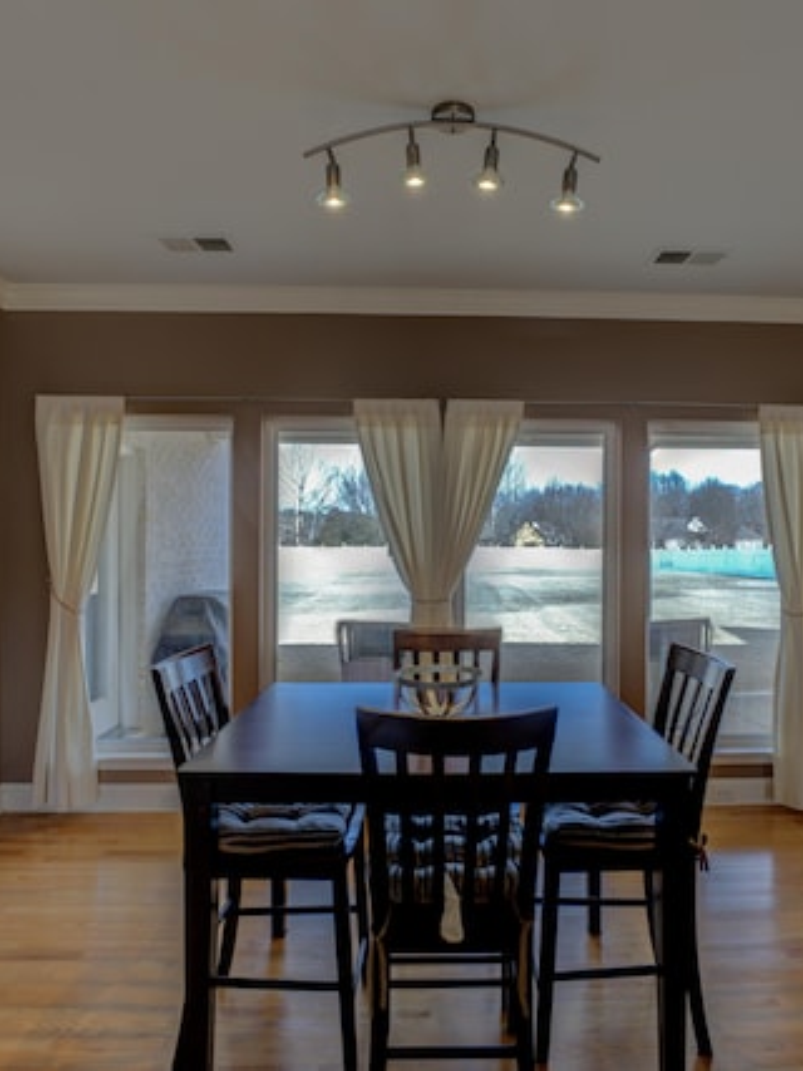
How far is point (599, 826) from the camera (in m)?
2.320
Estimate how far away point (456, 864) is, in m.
2.113
